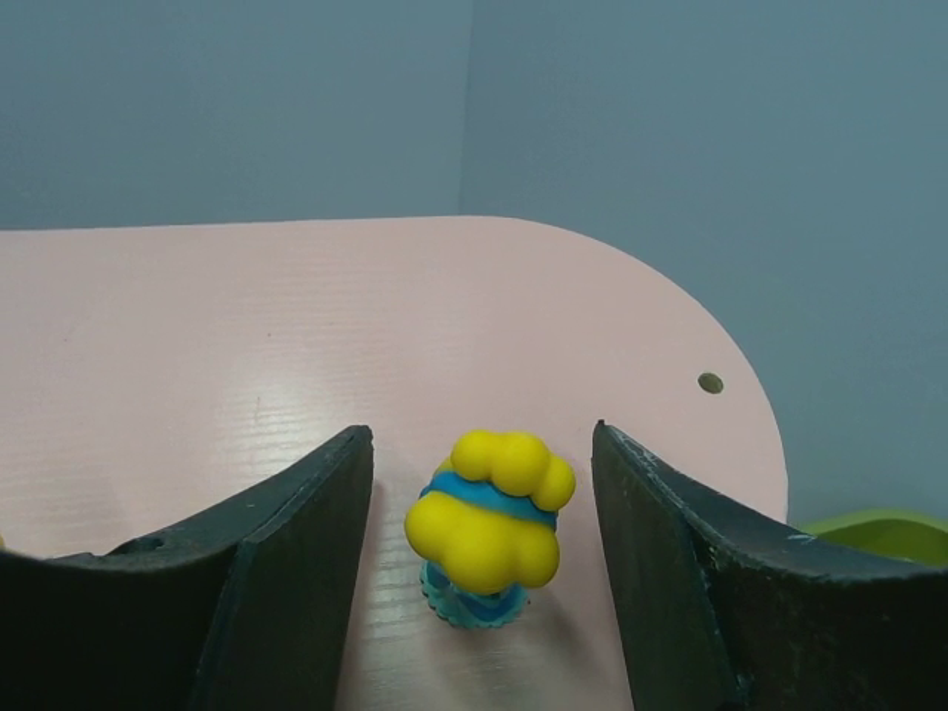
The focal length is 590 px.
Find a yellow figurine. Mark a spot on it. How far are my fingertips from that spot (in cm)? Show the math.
Where the fingertips would meet: at (480, 434), depth: about 14.9 cm
Yellow figurine: at (482, 525), depth: about 10.1 cm
Forward = object depth - fingertip depth = 10.1 - 14.9 = -4.8 cm
Right of the fingertips: about 0.1 cm
Down from the fingertips: about 1.0 cm
Straight-line distance = sqrt(forward^2 + right^2 + down^2) = sqrt((-4.8)^2 + 0.1^2 + 1.0^2) = 4.9 cm
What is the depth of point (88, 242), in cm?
21.1
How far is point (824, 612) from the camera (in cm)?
4.9
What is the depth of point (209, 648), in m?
0.063
